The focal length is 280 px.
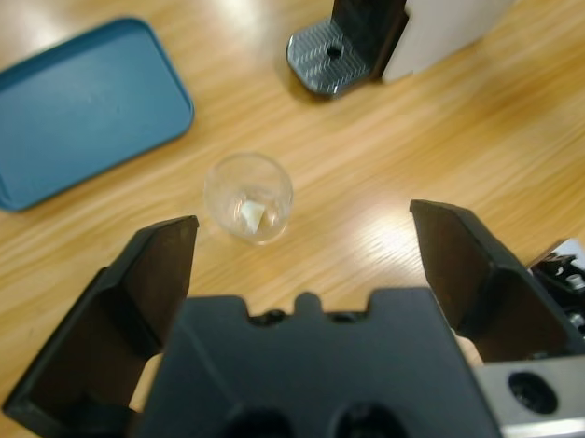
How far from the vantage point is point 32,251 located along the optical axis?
0.293 meters

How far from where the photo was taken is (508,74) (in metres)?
0.359

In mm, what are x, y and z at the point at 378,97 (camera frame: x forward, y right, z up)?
(345, 105, 148)

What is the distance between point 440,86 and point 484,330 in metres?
0.361

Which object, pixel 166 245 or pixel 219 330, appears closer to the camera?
pixel 219 330

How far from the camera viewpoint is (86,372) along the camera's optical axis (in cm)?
6.4

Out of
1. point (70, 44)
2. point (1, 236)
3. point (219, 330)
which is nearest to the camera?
point (219, 330)

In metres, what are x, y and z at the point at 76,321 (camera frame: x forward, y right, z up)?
(0.063, -0.050, -0.024)

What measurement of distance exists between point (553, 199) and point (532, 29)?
245 millimetres

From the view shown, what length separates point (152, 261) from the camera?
88mm

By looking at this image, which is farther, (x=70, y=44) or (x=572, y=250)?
(x=70, y=44)

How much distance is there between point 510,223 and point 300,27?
348 millimetres

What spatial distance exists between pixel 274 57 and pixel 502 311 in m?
0.363

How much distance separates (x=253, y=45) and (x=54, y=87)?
235 millimetres

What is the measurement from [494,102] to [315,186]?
0.256m

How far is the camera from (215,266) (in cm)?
29.7

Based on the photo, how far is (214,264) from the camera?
0.975 feet

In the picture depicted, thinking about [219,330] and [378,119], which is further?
[378,119]

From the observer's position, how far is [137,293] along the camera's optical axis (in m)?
0.078

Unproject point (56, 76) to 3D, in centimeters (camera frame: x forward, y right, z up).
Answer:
(33.1, -27.3, 16.5)

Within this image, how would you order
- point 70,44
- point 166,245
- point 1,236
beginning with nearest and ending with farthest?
point 166,245, point 1,236, point 70,44

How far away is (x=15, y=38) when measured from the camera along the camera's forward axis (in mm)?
341

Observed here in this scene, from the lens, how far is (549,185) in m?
0.329
